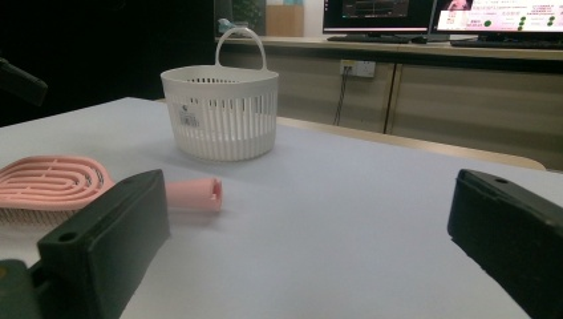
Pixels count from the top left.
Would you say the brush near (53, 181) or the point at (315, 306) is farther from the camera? the brush near (53, 181)
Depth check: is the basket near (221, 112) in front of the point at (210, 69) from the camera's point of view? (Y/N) Y
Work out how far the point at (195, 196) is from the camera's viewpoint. approximately 24.7 cm
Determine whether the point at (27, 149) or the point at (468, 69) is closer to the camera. the point at (27, 149)
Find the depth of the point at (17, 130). approximately 47.5 cm
